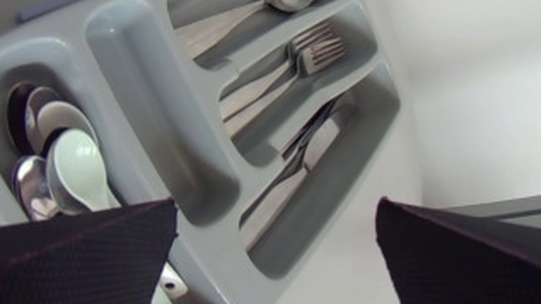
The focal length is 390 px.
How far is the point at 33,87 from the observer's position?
0.157 meters

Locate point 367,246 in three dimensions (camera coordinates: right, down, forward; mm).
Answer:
(106, 106, 410)

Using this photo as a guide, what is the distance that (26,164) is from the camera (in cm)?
15.3

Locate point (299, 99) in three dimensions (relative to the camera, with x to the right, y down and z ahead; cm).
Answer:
(2.4, -4.3, 31.9)

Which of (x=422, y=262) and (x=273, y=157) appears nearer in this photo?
(x=422, y=262)

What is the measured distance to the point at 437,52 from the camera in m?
0.624

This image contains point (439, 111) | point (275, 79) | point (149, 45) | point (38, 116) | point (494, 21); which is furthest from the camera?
point (439, 111)

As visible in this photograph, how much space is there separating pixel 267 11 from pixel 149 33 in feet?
0.510

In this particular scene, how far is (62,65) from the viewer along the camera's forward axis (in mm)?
159

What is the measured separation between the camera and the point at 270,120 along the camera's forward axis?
29.5 centimetres

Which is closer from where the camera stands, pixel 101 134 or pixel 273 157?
pixel 101 134

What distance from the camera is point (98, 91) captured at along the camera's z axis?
0.164m

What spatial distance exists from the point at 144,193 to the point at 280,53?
189 mm

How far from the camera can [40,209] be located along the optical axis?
161mm

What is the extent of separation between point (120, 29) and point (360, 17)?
24.4 cm

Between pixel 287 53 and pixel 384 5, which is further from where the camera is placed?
pixel 384 5

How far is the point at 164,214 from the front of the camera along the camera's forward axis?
10.5 cm

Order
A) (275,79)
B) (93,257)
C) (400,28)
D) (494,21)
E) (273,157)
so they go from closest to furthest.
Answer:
(93,257) → (273,157) → (275,79) → (494,21) → (400,28)

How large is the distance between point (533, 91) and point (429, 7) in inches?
9.58

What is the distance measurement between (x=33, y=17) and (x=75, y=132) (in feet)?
0.238

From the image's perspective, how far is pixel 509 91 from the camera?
593 millimetres

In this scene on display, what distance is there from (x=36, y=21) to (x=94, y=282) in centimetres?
13.1

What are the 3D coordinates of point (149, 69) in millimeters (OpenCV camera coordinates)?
(-68, -45, 205)
